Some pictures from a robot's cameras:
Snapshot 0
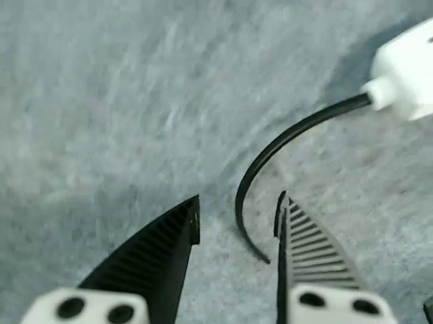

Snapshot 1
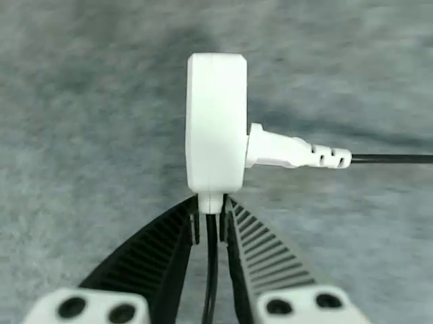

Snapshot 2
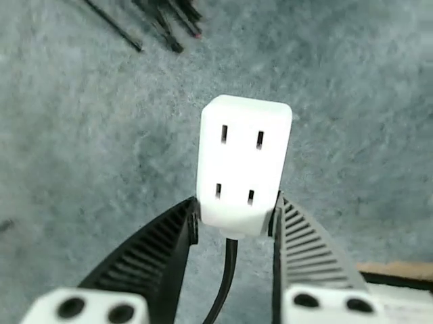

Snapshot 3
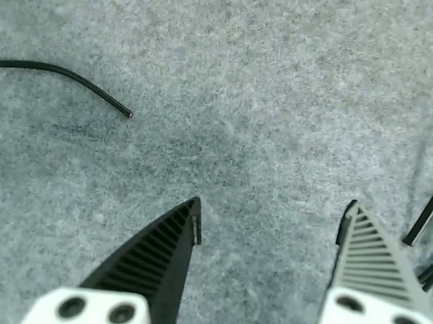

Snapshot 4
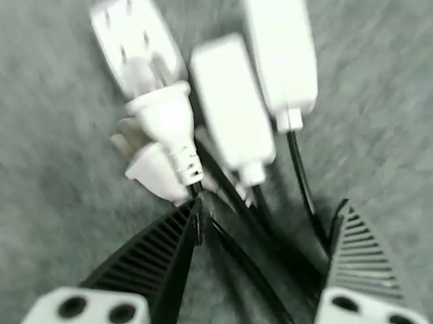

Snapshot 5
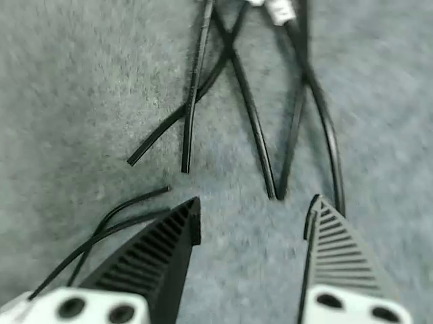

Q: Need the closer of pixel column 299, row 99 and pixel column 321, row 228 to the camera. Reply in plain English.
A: That's pixel column 321, row 228.
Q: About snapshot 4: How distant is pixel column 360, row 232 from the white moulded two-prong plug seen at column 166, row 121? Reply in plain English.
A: Just about 0.079 m.
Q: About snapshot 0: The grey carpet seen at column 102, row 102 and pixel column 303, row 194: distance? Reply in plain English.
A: Around 0.102 m.
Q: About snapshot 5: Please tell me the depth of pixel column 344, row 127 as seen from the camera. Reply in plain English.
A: 0.173 m from the camera.
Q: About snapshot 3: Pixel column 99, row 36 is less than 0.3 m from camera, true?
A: yes
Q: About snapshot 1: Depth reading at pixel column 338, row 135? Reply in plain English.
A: Its depth is about 0.132 m.
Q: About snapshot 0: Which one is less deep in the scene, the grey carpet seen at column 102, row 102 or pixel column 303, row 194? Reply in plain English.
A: The grey carpet seen at column 102, row 102, by the look of it.
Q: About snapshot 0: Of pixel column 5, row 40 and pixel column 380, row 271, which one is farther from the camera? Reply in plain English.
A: Pixel column 380, row 271, by depth.
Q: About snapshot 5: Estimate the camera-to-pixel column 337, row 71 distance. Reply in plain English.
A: 0.170 m.
